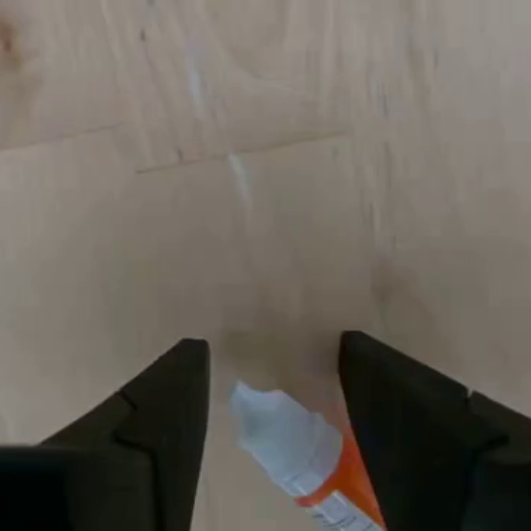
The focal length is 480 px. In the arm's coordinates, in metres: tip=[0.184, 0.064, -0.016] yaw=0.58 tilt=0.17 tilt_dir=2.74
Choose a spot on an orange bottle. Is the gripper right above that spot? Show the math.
Orange bottle: at (300, 450)
Where the gripper would land: (277, 346)
Offset right in the image ≈ 0.005 m
Offset up in the image ≈ -0.020 m
Image right, in the arm's axes = (cos(yaw), sin(yaw)) = (cos(0.58), sin(0.58)) = (0.836, 0.548)
Image up, in the arm's axes = (-sin(yaw), cos(yaw)) = (-0.548, 0.836)
Move = offset right × image right + offset up × image up = 0.005 × (0.836, 0.548) + (-0.020) × (-0.548, 0.836) = (0.015, -0.014) m
Goal = tip + move = (0.184, 0.064) + (0.015, -0.014) = (0.199, 0.050) m
Distance to move = √(0.015² + (-0.014)²) = 0.021 m
Lined up (within 0.02 m)? 0.021 ≥ 0.02, so no
